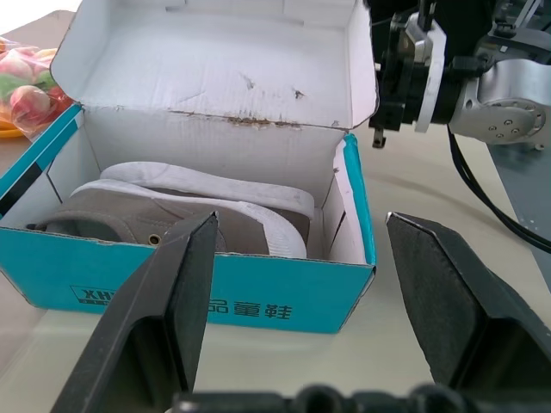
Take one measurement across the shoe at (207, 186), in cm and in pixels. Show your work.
True span ≈ 13.8 cm
Edge pixels: (130, 162), (312, 219)
Span in the image = √((312 - 130)² + (219 - 162)²) = 191 px
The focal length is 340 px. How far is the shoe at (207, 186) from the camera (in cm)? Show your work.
Distance = focal length × true span / span in the image = 340 × 13.8 / 191 = 24.6 cm
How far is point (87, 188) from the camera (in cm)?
21.5
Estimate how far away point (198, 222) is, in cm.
8.6
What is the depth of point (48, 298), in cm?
22.1
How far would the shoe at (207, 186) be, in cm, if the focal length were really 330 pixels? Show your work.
Distance = focal length × true span / span in the image = 330 × 13.8 / 191 = 23.8 cm
